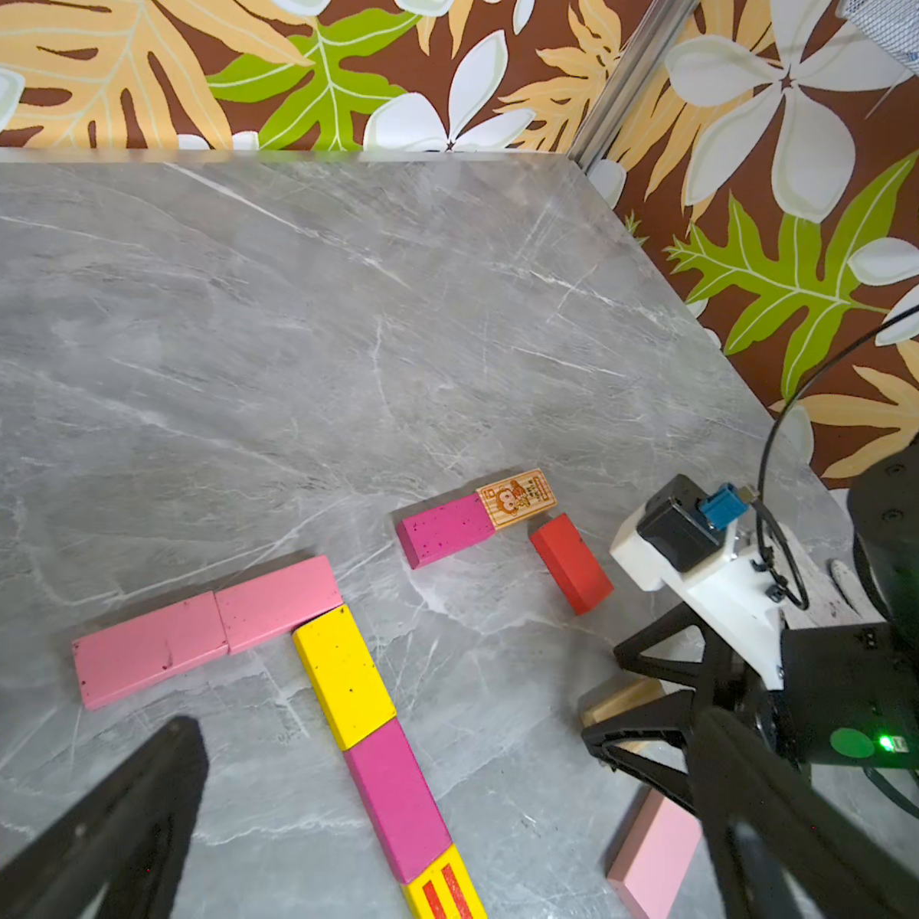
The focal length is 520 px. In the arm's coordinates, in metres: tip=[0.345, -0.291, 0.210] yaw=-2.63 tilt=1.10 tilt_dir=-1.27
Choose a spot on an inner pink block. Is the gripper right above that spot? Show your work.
Inner pink block: pixel (279, 602)
Going straight down, the gripper lands at: (286, 794)
Gap right in the picture ≈ -0.020 m
Gap up in the picture ≈ 0.079 m
Picture right, in the arm's axes = (cos(yaw), sin(yaw)) = (cos(-2.63), sin(-2.63)) = (-0.872, -0.490)
Picture up, in the arm's axes = (-sin(yaw), cos(yaw)) = (0.490, -0.872)
Move = gap right × picture right + gap up × picture up = -0.020 × (-0.872, -0.490) + 0.079 × (0.490, -0.872) = (0.056, -0.059) m
Target = tip + move = (0.345, -0.291) + (0.056, -0.059) = (0.401, -0.350) m
Distance to move = √(0.056² + (-0.059)²) = 0.081 m
Lined up (within 0.02 m)? 0.081 ≥ 0.02, so no
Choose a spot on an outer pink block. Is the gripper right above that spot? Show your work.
Outer pink block: pixel (149, 647)
Going straight down, the gripper lands at: (286, 794)
Gap right in the picture ≈ -0.074 m
Gap up in the picture ≈ 0.053 m
Picture right, in the arm's axes = (cos(yaw), sin(yaw)) = (cos(-2.63), sin(-2.63)) = (-0.872, -0.490)
Picture up, in the arm's axes = (-sin(yaw), cos(yaw)) = (0.490, -0.872)
Move = gap right × picture right + gap up × picture up = -0.074 × (-0.872, -0.490) + 0.053 × (0.490, -0.872) = (0.090, -0.010) m
Target = tip + move = (0.345, -0.291) + (0.090, -0.010) = (0.435, -0.301) m
Distance to move = √(0.090² + (-0.010)²) = 0.091 m
Lined up (within 0.02 m)? 0.091 ≥ 0.02, so no
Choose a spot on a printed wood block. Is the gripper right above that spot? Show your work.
Printed wood block: pixel (516, 500)
Going straight down, the gripper lands at: (286, 794)
Gap right in the picture ≈ 0.127 m
Gap up in the picture ≈ 0.165 m
Picture right, in the arm's axes = (cos(yaw), sin(yaw)) = (cos(-2.63), sin(-2.63)) = (-0.872, -0.490)
Picture up, in the arm's axes = (-sin(yaw), cos(yaw)) = (0.490, -0.872)
Move = gap right × picture right + gap up × picture up = 0.127 × (-0.872, -0.490) + 0.165 × (0.490, -0.872) = (-0.030, -0.206) m
Target = tip + move = (0.345, -0.291) + (-0.030, -0.206) = (0.315, -0.497) m
Distance to move = √((-0.030)² + (-0.206)²) = 0.208 m
Lined up (within 0.02 m)? 0.208 ≥ 0.02, so no
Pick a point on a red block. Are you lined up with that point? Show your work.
Red block: pixel (572, 564)
Going straight down, the gripper lands at: (286, 794)
Gap right in the picture ≈ 0.168 m
Gap up in the picture ≈ 0.128 m
Picture right, in the arm's axes = (cos(yaw), sin(yaw)) = (cos(-2.63), sin(-2.63)) = (-0.872, -0.490)
Picture up, in the arm's axes = (-sin(yaw), cos(yaw)) = (0.490, -0.872)
Move = gap right × picture right + gap up × picture up = 0.168 × (-0.872, -0.490) + 0.128 × (0.490, -0.872) = (-0.084, -0.194) m
Target = tip + move = (0.345, -0.291) + (-0.084, -0.194) = (0.261, -0.485) m
Distance to move = √((-0.084)² + (-0.194)²) = 0.211 m
Lined up (within 0.02 m)? 0.211 ≥ 0.02, so no
